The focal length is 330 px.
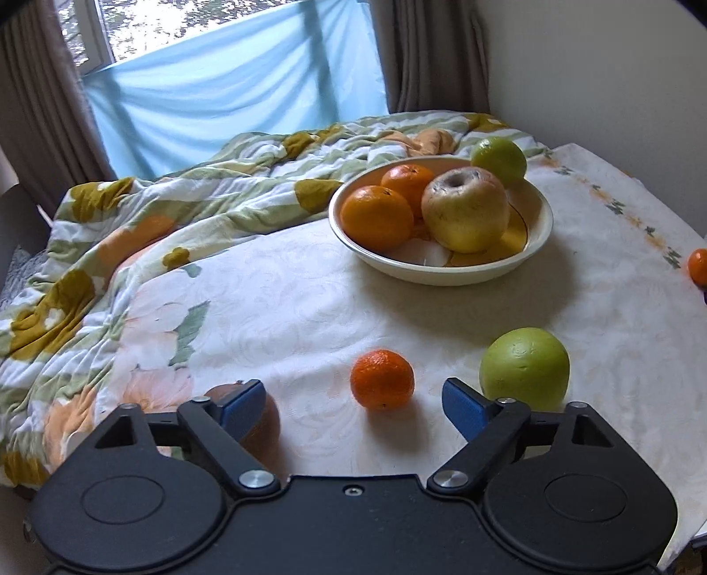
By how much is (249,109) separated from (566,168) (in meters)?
1.298

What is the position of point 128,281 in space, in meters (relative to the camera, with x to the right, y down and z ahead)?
(-0.491, -0.060, 0.596)

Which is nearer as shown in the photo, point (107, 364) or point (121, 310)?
point (107, 364)

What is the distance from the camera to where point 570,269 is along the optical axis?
0.760 ft

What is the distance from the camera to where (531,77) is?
0.821 m

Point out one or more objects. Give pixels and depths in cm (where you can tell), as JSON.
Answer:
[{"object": "cream bowl", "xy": [442, 276], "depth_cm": 21.1}, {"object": "brown fruit", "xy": [264, 419]}, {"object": "rumpled flowered quilt", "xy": [132, 230], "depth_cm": 67.8}, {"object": "green apple", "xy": [524, 363], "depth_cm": 14.0}, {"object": "small mandarin", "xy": [382, 379], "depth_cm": 16.7}]

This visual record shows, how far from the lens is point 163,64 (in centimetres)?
91.4

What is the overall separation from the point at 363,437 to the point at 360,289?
116 mm

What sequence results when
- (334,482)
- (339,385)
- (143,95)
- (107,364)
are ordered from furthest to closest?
(143,95) → (107,364) → (339,385) → (334,482)

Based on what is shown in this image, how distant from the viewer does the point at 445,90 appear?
117.0 centimetres

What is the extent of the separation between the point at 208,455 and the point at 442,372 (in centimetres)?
15.4

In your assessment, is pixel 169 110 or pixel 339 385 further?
pixel 169 110

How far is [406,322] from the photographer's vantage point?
22.5 centimetres

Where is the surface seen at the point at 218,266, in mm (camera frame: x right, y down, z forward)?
(-136, -43, 311)

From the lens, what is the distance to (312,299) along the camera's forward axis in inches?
10.02

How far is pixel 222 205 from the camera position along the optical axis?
0.764 meters

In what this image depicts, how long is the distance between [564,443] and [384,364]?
109 mm

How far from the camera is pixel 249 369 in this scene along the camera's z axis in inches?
8.59
